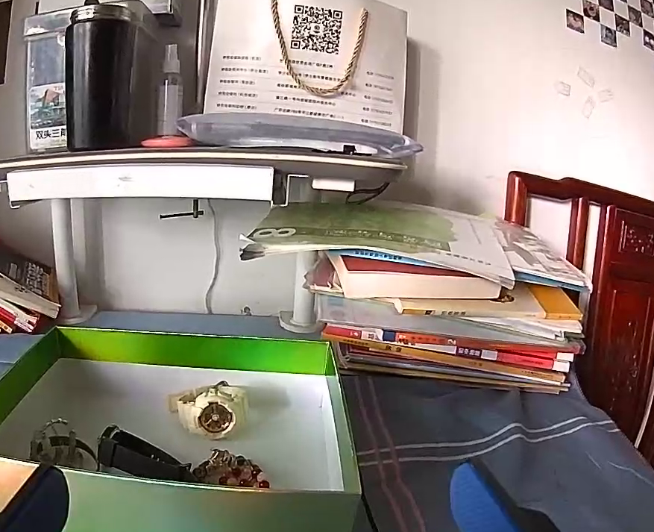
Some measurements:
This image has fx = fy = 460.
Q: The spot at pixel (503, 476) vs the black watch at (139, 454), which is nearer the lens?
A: the black watch at (139, 454)
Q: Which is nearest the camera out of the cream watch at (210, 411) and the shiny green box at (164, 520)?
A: the shiny green box
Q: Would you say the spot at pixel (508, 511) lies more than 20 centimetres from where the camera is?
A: no
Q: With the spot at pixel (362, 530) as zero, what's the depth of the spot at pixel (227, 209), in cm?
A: about 37.6 centimetres
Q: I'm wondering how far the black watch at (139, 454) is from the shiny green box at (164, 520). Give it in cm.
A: about 9.0 centimetres
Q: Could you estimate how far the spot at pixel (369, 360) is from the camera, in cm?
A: about 49.2 centimetres
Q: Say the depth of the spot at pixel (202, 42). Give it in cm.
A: about 58.0 centimetres
